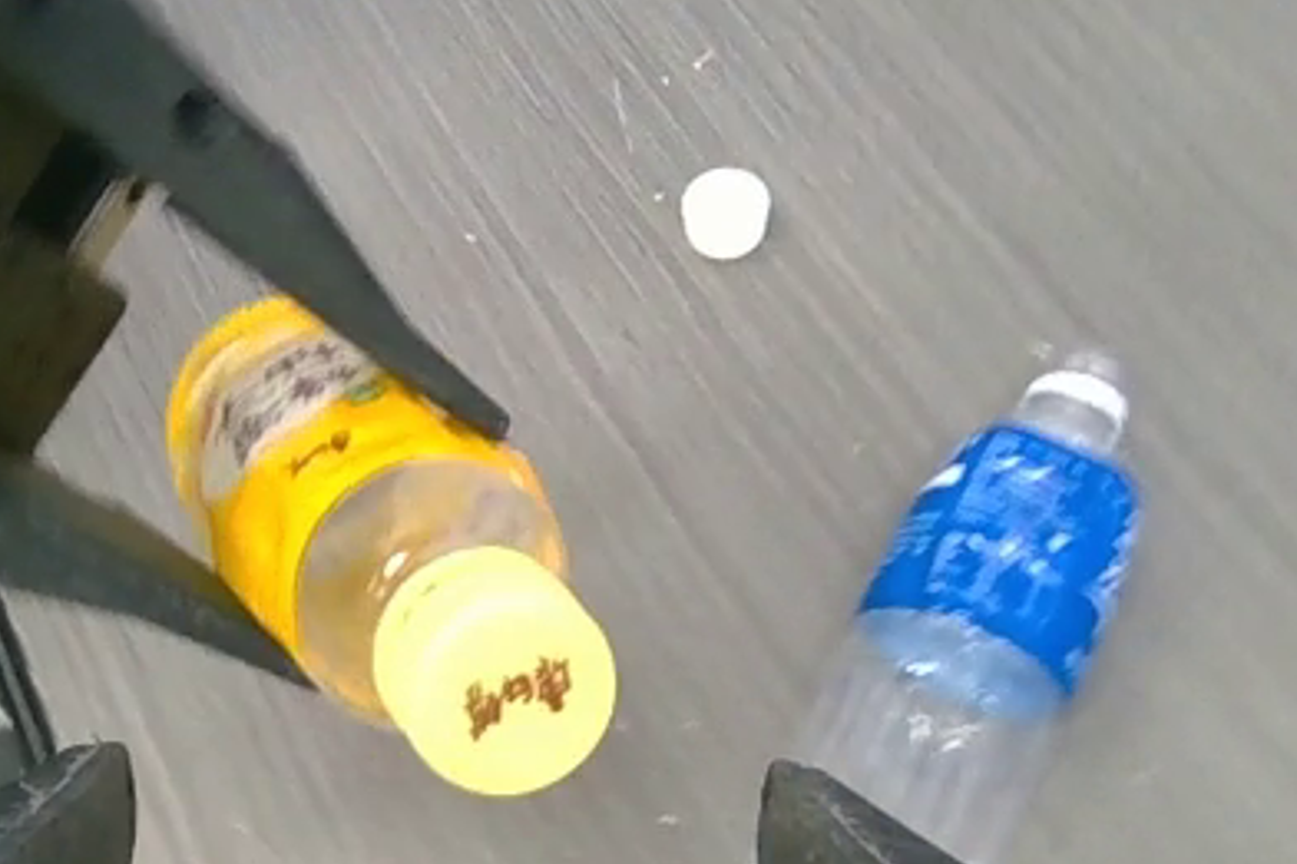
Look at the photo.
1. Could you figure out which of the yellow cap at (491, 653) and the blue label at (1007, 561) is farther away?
the blue label
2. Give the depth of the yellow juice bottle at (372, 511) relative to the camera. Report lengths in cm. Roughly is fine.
22 cm
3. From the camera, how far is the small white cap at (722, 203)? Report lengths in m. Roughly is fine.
0.53 m
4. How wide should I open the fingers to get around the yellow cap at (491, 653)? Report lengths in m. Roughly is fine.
0.03 m
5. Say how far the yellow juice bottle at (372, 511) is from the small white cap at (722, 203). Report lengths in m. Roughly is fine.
0.35 m
